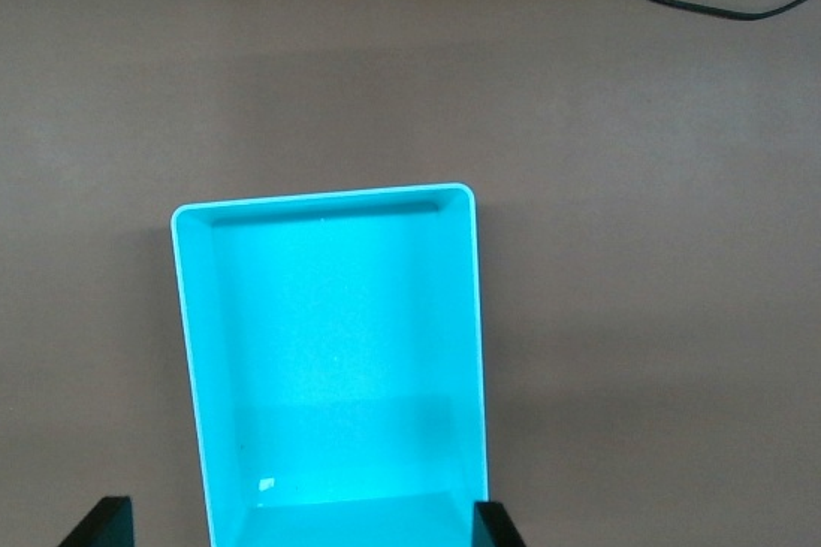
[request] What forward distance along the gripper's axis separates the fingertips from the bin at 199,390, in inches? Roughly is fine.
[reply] 12
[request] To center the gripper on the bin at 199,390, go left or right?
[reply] left
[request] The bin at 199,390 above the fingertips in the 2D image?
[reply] yes
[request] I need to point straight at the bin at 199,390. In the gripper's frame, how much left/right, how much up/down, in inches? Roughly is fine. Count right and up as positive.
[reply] (-4, -2)
